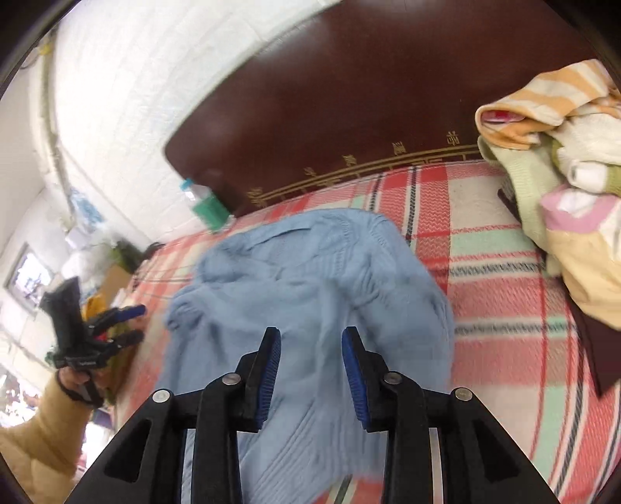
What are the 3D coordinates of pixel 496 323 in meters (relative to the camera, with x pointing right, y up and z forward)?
(0.122, -0.034, 0.121)

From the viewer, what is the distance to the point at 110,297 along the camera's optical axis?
92.3 cm

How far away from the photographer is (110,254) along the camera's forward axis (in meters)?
1.02

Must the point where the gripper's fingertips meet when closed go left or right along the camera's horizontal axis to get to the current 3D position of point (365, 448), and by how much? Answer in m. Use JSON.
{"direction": "right", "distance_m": 0.032}

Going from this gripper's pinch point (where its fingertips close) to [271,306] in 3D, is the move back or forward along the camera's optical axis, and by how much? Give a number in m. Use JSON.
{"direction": "forward", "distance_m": 0.099}

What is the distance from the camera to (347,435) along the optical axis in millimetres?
129

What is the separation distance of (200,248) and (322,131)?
398mm

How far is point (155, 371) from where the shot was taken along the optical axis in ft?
1.09

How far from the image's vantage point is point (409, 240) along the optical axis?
7.99 inches

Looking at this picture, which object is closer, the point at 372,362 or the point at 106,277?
the point at 372,362

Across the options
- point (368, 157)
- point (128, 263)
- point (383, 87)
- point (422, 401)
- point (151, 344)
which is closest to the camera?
point (422, 401)

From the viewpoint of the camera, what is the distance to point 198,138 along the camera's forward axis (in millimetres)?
356

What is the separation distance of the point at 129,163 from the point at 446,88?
770 millimetres

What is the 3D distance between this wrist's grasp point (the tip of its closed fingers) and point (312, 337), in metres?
0.06

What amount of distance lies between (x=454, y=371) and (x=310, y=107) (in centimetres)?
32.1

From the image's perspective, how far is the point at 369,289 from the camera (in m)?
0.18

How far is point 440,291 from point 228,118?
37.3cm

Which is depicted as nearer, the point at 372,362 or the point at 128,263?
the point at 372,362

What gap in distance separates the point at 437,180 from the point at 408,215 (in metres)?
0.06

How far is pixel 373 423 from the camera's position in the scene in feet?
0.21

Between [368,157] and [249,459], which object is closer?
[249,459]

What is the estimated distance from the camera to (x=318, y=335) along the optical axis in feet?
0.61

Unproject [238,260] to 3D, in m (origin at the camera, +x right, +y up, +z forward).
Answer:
(-0.098, 0.016, 0.313)

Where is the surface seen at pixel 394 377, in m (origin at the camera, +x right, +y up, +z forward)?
(0.030, -0.038, 0.076)

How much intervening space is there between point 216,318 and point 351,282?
0.16 meters

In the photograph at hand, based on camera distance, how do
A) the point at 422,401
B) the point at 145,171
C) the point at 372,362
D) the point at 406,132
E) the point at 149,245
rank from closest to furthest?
the point at 422,401 → the point at 372,362 → the point at 406,132 → the point at 145,171 → the point at 149,245

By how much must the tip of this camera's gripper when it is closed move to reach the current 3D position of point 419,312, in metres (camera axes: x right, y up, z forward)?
(0.070, 0.010, 0.015)
